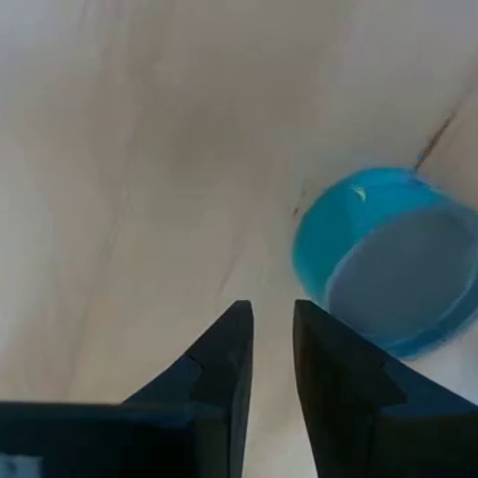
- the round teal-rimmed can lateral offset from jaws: 43 millimetres to the right
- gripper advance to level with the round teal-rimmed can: 30 millimetres
